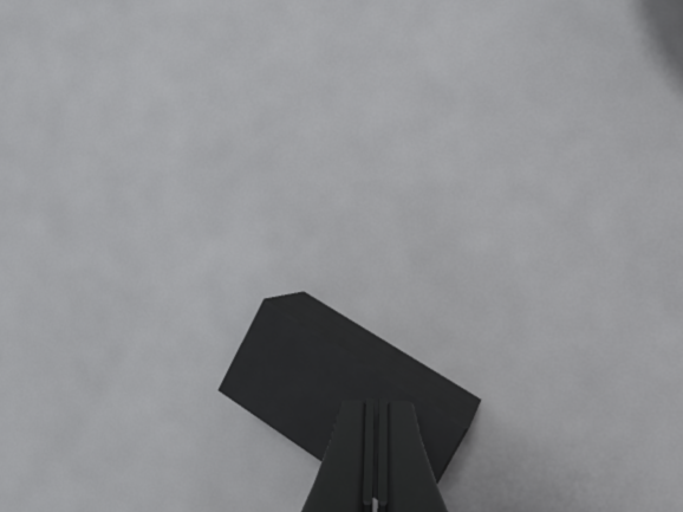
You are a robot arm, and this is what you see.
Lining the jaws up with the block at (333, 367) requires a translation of 1.1 cm left and 0.0 cm up.
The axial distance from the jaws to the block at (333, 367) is 1.9 cm.
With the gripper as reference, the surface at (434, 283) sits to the right.
